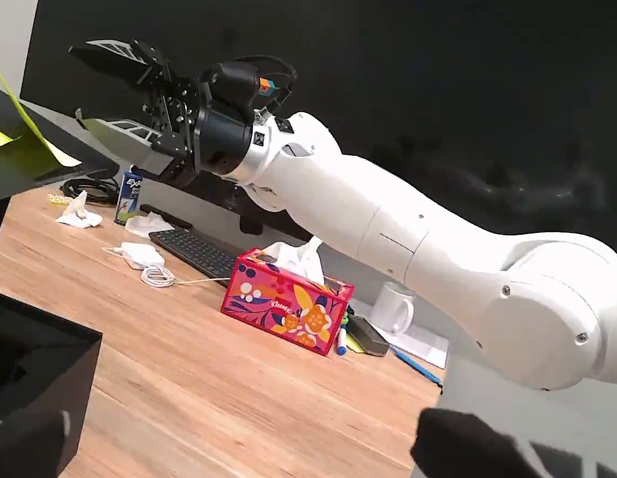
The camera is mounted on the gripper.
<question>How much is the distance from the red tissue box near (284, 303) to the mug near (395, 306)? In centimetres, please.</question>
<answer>33.0 cm</answer>
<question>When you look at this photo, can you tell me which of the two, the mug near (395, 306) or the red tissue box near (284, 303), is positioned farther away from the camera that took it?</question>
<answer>the mug</answer>
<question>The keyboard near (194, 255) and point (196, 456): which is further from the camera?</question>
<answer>the keyboard near (194, 255)</answer>
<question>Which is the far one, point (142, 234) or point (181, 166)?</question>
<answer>point (142, 234)</answer>
